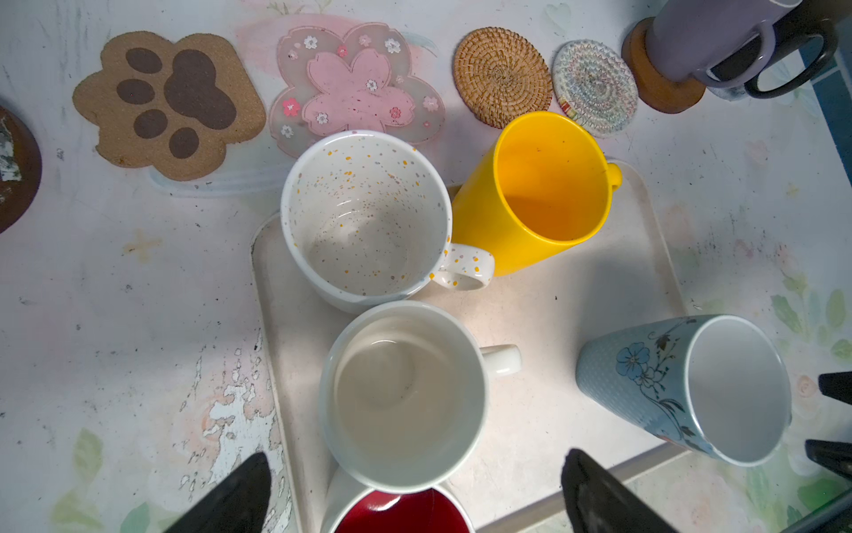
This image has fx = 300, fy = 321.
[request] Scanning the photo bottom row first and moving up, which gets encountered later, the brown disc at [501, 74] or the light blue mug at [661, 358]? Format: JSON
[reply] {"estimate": "the brown disc"}
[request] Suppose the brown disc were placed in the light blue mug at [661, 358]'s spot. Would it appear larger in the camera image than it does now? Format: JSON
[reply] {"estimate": "yes"}
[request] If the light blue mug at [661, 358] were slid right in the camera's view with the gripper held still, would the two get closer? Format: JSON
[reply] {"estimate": "no"}
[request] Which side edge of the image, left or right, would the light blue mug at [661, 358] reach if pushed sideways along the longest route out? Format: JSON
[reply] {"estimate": "left"}
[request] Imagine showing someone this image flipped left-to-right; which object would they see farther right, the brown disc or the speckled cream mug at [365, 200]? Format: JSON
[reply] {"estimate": "the speckled cream mug"}
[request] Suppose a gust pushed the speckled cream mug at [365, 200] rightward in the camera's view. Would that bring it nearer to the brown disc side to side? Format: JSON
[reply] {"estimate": "yes"}
